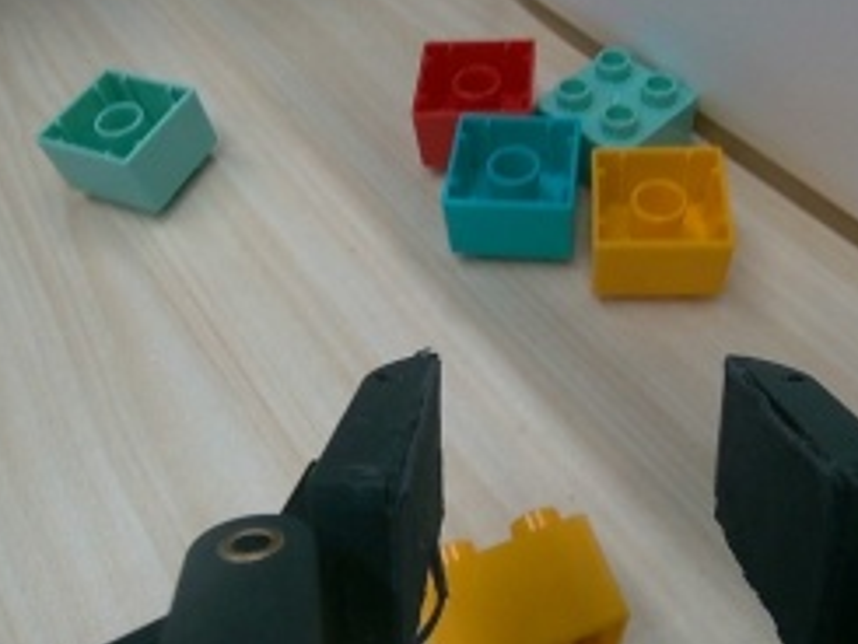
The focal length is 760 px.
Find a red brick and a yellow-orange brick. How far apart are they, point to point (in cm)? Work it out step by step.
Red brick: pixel (474, 92), depth ~ 21.2 cm
Yellow-orange brick: pixel (663, 215), depth ~ 18.6 cm
Offset across the image ~ 6.2 cm
Depth offset = 21.2 - 18.6 = 2.6 cm
Total distance = sqrt(offset across the image**2 + depth offset**2) = sqrt(6.2**2 + 2.6**2) = 6.7 cm
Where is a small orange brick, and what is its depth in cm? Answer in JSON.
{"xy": [530, 617], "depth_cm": 12.3}
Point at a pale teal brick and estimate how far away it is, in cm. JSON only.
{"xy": [625, 99], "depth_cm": 20.2}
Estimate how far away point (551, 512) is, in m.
0.131
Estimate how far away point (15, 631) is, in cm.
15.5
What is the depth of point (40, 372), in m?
0.189
